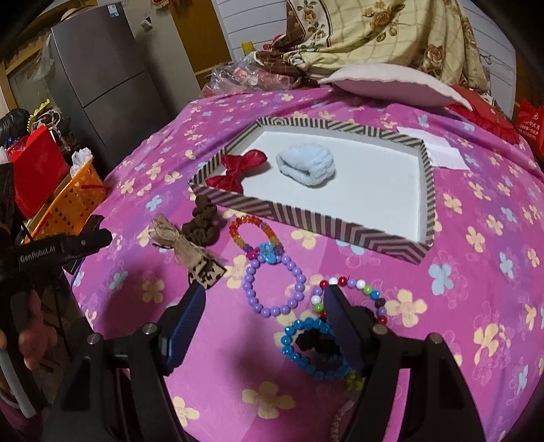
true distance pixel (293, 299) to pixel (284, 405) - 10.3 cm
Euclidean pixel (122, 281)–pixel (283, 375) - 26.1 cm
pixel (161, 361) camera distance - 6.0 cm
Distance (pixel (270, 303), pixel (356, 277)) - 9.1 cm
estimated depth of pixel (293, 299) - 19.1 cm
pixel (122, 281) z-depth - 26.0 cm
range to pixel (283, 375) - 15.0 cm
